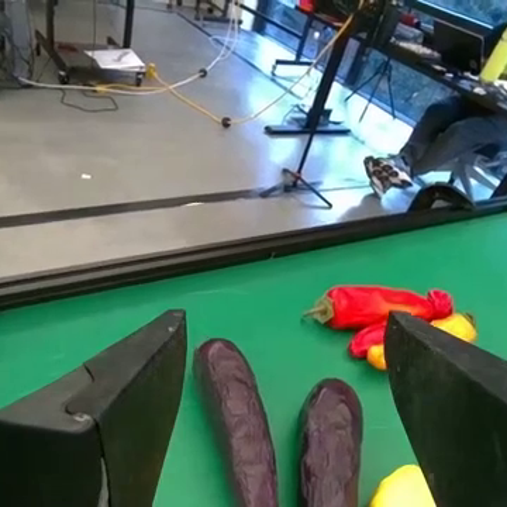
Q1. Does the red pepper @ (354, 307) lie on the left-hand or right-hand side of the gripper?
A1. Hmm, right.

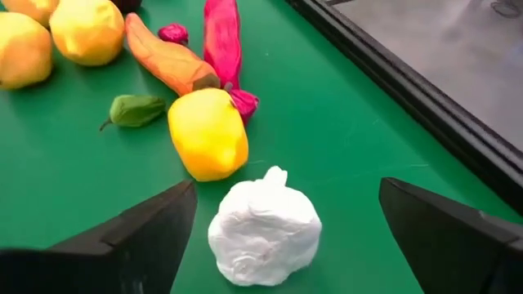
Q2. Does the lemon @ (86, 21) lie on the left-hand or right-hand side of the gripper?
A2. Hmm, left.

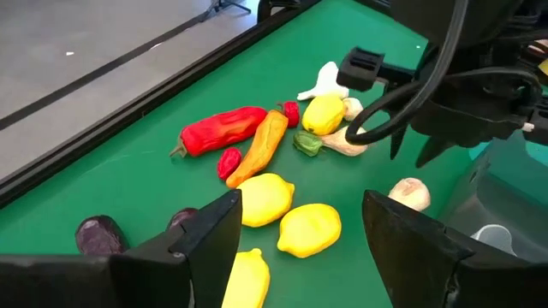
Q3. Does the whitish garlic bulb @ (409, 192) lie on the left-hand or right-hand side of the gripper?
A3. Hmm, right.

